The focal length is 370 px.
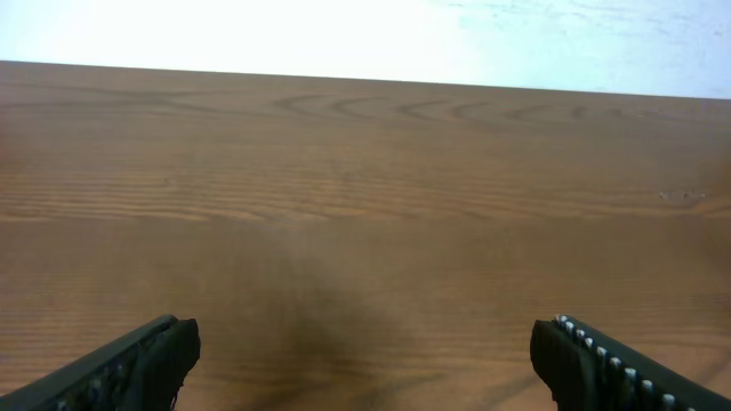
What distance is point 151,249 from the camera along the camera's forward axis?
1.235 ft

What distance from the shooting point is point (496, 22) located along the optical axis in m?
0.638

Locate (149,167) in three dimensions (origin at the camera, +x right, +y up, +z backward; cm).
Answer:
(-27.4, 4.8, -46.0)

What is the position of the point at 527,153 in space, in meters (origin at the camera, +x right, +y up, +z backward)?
(0.246, 0.081, -0.573)

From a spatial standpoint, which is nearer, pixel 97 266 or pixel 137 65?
pixel 97 266

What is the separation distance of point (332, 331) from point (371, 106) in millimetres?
397

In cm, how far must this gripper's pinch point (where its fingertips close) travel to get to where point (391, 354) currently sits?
25.4

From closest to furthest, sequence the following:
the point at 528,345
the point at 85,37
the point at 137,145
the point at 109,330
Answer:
1. the point at 109,330
2. the point at 528,345
3. the point at 137,145
4. the point at 85,37

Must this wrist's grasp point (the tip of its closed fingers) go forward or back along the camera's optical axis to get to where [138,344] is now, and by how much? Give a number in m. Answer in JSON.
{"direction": "back", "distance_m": 0.021}

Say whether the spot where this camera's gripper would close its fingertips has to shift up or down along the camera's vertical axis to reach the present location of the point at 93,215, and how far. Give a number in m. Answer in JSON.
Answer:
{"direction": "up", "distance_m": 0.024}

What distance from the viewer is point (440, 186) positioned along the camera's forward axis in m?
0.495

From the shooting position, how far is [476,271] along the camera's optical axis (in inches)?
15.86

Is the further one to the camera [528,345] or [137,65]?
[137,65]

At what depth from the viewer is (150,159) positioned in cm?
47.1

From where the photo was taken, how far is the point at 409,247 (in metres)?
0.417

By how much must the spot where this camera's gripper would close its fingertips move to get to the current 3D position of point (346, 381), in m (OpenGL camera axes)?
(-0.017, -0.113, -0.213)

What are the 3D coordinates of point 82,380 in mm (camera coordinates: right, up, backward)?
(-48, -30, -62)

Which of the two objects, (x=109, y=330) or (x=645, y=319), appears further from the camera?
(x=645, y=319)

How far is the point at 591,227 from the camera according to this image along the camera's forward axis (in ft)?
1.548

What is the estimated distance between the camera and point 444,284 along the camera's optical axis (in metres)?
0.386

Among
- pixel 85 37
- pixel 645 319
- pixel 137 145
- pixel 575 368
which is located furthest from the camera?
pixel 85 37

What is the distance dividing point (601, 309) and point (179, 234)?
45.1 centimetres

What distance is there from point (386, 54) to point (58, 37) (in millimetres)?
527

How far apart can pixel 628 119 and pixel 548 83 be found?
0.523 ft

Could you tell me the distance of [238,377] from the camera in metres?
0.301

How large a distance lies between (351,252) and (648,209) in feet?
1.391

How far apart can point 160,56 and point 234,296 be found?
482 mm
